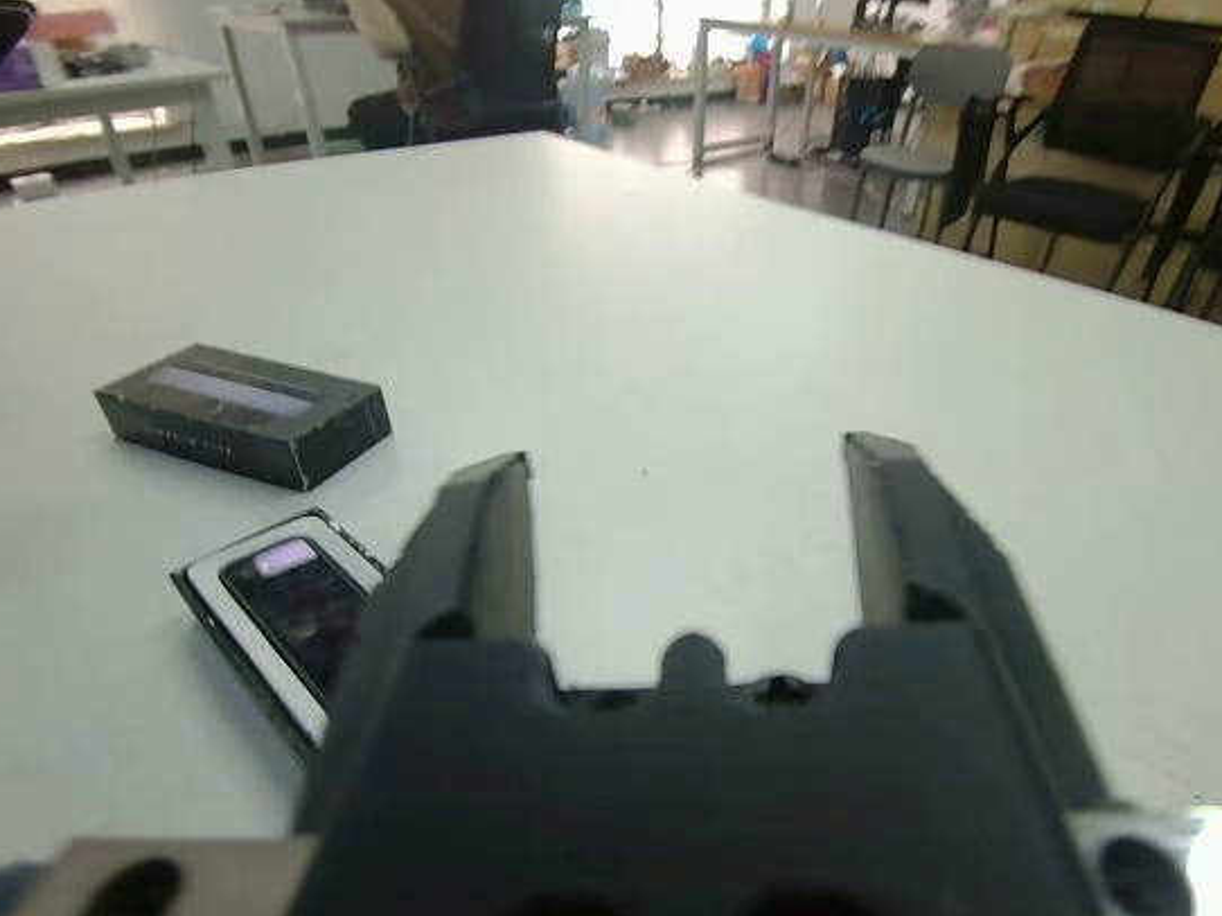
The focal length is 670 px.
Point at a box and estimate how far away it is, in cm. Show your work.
Location: (276, 425)
Edges: (111, 385), (370, 446)
Apparent span = sqrt((370 - 111)^2 + (446 - 385)^2) = 266 px
Actual span: about 12.0 cm
Depth = focal length * actual span / apparent span = 670 * 12.0 / 266 = 30.2 cm
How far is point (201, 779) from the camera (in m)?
0.185
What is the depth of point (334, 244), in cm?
54.3
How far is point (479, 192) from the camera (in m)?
0.703
